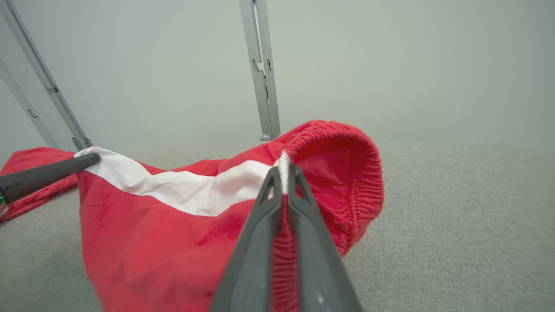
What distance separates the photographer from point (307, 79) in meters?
0.67

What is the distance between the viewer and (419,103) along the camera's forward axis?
0.62 metres

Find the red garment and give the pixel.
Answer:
(143, 242)

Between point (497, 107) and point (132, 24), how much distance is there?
1.17 metres

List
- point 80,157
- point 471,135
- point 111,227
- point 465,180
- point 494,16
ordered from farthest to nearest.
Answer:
point 471,135, point 494,16, point 465,180, point 80,157, point 111,227

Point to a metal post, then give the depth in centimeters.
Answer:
[262,87], 71.6 centimeters

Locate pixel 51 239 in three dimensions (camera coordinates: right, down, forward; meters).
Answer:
(-0.321, 0.119, 0.285)

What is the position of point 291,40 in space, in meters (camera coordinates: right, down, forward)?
(0.040, -0.339, 0.622)

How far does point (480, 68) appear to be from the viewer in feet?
1.78

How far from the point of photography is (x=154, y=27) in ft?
2.28

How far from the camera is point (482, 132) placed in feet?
2.03

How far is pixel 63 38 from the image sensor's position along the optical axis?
2.625 feet

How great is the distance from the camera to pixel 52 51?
2.765 ft

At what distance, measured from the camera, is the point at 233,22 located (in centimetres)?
63.4

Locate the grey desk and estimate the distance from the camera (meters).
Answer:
(455, 225), 0.233 meters

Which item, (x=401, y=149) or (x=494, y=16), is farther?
(x=494, y=16)

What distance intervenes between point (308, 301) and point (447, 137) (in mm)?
800

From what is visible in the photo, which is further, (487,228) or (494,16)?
(494,16)

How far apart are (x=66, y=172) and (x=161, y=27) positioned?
68.4 centimetres

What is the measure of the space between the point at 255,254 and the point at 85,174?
10.44 inches
